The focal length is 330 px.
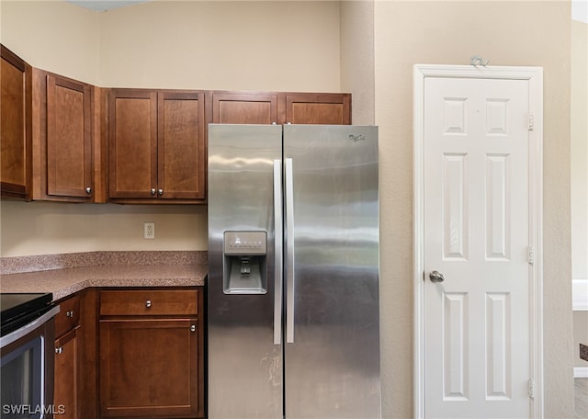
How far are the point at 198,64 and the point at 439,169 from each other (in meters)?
1.93

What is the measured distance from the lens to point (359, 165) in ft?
5.63

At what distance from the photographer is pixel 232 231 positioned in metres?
1.67

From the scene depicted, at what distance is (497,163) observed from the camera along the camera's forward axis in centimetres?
182

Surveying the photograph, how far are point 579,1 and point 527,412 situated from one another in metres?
2.98

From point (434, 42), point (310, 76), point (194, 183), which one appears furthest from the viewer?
point (310, 76)

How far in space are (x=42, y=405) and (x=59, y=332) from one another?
1.20ft

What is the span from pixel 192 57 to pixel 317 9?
1.06 m

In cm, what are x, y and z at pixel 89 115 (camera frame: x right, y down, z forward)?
(-133, -61, 215)

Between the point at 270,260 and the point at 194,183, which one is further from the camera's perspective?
the point at 194,183

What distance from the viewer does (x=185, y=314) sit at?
1877 mm

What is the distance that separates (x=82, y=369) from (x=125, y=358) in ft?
0.70

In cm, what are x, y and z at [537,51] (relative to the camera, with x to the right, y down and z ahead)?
(140, -91, 189)

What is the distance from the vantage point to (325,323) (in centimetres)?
171

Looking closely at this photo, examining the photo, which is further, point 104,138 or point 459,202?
point 104,138

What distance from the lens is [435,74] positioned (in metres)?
1.82

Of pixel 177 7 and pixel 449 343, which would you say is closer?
pixel 449 343

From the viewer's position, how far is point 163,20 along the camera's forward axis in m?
2.52

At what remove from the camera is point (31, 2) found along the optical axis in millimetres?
2135

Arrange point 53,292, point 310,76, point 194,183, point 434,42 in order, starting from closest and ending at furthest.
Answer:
point 53,292, point 434,42, point 194,183, point 310,76

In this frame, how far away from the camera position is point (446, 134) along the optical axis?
5.97ft

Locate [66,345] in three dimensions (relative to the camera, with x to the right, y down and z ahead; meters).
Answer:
(-1.16, 0.69, 1.68)

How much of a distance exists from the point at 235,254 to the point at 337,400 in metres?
0.93
